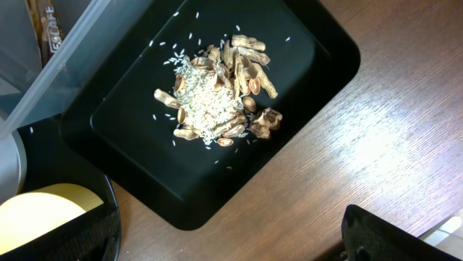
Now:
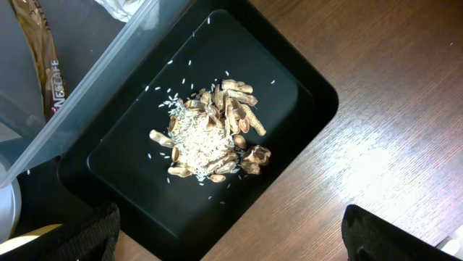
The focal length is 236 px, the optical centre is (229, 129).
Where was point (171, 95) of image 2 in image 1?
[177, 51]
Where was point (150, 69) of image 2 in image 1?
[154, 20]
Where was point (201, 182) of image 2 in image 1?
[208, 145]
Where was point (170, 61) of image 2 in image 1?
[176, 13]
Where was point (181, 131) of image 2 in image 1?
[188, 91]
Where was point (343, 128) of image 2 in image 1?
[361, 93]
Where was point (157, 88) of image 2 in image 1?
[162, 44]
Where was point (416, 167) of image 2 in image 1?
[436, 137]
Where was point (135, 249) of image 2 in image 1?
[142, 211]
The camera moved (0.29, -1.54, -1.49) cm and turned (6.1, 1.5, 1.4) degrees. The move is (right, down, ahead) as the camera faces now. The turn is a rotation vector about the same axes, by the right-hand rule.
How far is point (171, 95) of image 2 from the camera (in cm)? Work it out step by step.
Same point in image 1: (177, 51)
Lens distortion: small
Without the rotation = (177, 51) rotated by (-6.1, -1.5, -1.4) degrees = (171, 79)
Shift in y = 79 - 95 = -16 px
Pixels from centre = 79 - 129 = -50 px
Depth = (focal length · move down - pixels from centre · move ahead) / shift = (236 · (-1.54) - (-50) · (-1.49)) / (-16) = (-363.44 - 74.5) / (-16) = -437.94 / (-16) = 27.4 cm
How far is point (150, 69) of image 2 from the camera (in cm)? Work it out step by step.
Same point in image 1: (154, 20)
Lens distortion: small
Without the rotation = (154, 20) rotated by (-6.1, -1.5, -1.4) degrees = (148, 50)
Shift in y = 50 - 69 = -19 px
Pixels from centre = 50 - 129 = -79 px
Depth = (focal length · move down - pixels from centre · move ahead) / shift = (236 · (-1.54) - (-79) · (-1.49)) / (-19) = (-363.44 - 117.71) / (-19) = -481.15 / (-19) = 25.3 cm
